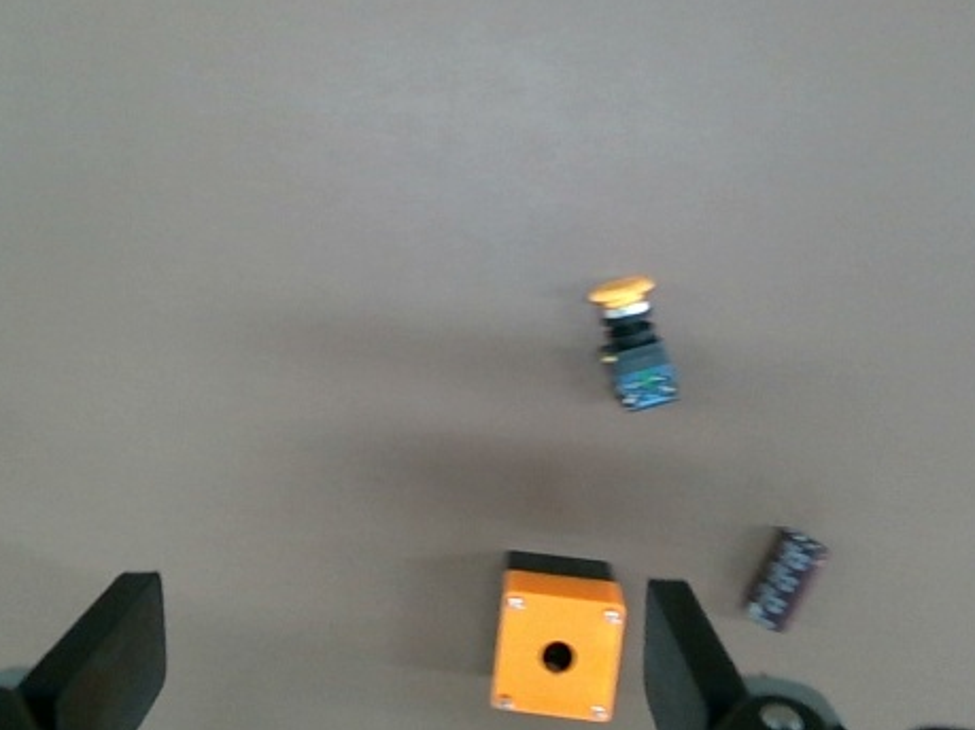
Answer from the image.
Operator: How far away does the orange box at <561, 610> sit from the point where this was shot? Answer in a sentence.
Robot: The orange box at <561, 610> has a depth from the camera of 0.496 metres.
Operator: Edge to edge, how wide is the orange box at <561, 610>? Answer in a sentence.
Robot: The span of the orange box at <561, 610> from edge to edge is 0.074 metres.
